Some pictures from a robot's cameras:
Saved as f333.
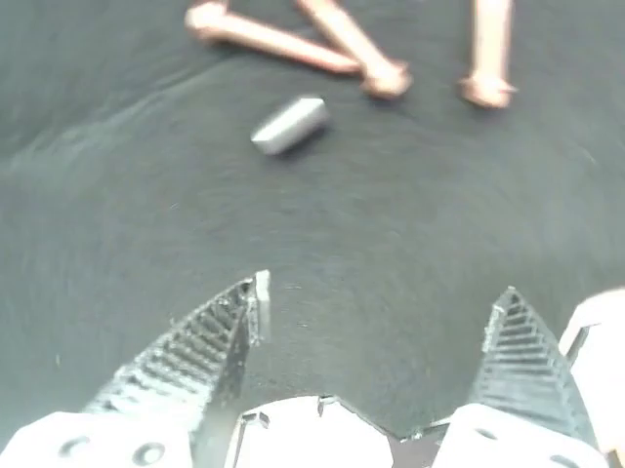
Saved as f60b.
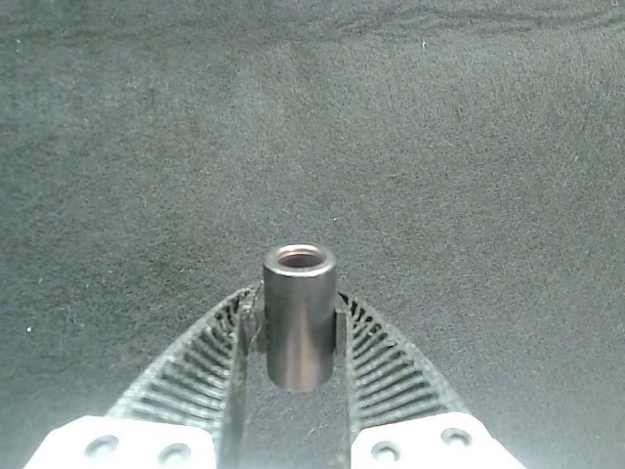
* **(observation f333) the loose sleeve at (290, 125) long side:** 41mm
